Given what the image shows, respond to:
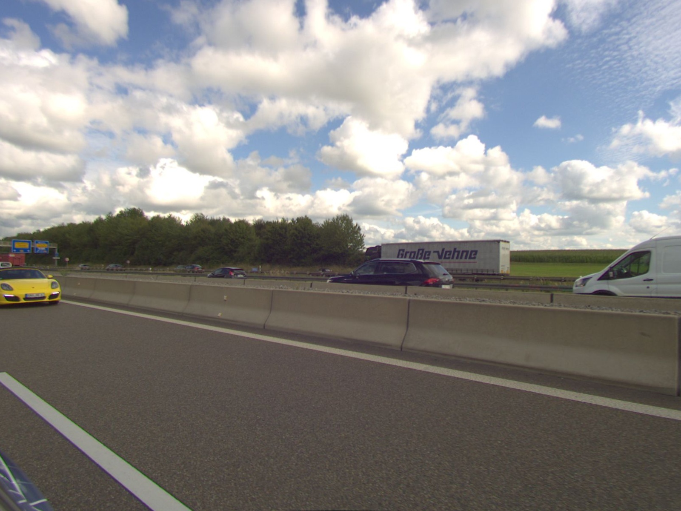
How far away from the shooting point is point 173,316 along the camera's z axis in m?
11.4

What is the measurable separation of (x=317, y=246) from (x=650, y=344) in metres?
64.6

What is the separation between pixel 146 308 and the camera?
504 inches

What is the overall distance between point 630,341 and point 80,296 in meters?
18.0

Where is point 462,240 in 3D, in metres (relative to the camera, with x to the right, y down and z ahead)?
(11.97, -1.42, 41.68)

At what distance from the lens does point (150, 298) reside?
12987 mm

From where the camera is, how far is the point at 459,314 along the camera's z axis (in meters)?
6.37

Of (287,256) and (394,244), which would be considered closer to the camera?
(394,244)

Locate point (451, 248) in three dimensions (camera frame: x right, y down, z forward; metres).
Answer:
(11.14, -0.65, 42.62)

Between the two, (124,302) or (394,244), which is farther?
(394,244)

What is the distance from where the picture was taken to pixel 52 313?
12.4 meters

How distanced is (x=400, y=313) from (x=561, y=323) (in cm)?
240

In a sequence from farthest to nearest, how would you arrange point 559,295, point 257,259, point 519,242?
1. point 257,259
2. point 519,242
3. point 559,295

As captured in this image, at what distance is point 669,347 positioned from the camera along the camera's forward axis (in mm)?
4704

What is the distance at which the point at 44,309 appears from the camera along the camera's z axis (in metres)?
13.3

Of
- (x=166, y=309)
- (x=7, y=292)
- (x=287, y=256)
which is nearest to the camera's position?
(x=166, y=309)

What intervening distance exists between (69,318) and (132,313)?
1.51 m

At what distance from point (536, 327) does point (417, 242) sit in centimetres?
4011

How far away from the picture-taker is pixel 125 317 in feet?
36.9

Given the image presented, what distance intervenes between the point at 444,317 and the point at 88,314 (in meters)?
10.2

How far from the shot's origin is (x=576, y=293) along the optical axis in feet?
27.4

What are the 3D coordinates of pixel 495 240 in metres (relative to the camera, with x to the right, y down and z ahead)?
(14.53, -1.40, 39.68)
